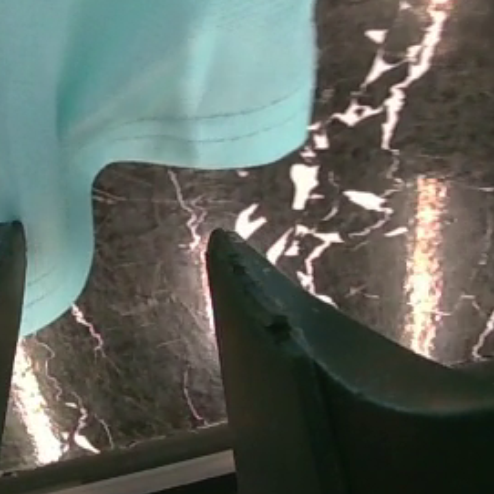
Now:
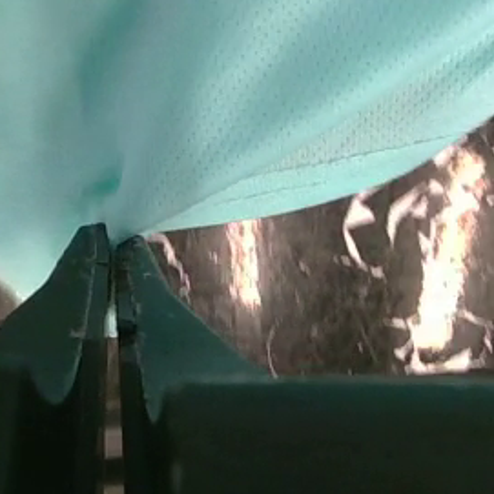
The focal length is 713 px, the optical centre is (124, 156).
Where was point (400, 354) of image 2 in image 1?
hidden
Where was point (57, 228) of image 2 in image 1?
out of view
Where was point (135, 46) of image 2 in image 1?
[10, 140]
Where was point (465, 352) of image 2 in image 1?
hidden
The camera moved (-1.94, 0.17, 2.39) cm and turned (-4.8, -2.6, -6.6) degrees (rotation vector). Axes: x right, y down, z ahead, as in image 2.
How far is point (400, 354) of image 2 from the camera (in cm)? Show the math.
Match in image 1: hidden, so can't triangulate
Depth ≈ 20.7 cm
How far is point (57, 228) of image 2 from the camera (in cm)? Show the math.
Match in image 1: out of view, so can't triangulate
Depth ≈ 16.3 cm
